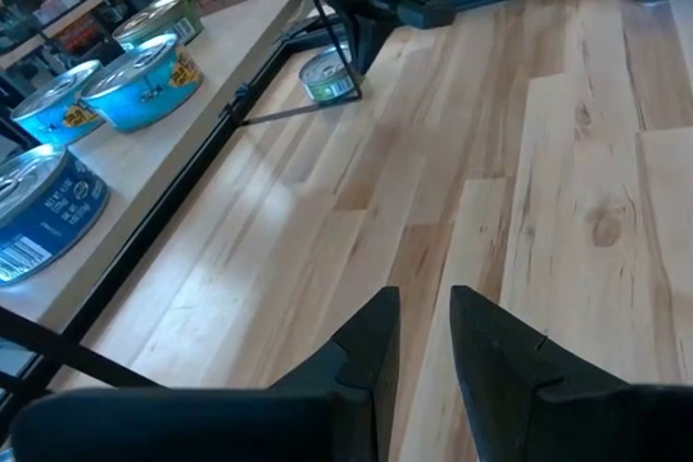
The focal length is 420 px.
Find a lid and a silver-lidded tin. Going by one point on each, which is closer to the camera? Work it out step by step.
Lid: at (64, 84), depth ≈ 36.0 cm
Silver-lidded tin: at (325, 77), depth ≈ 53.0 cm
Compare the depths: 36.0 < 53.0
Answer: lid
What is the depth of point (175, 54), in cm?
30.8
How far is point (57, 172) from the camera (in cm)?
23.5
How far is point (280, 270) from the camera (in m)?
0.377
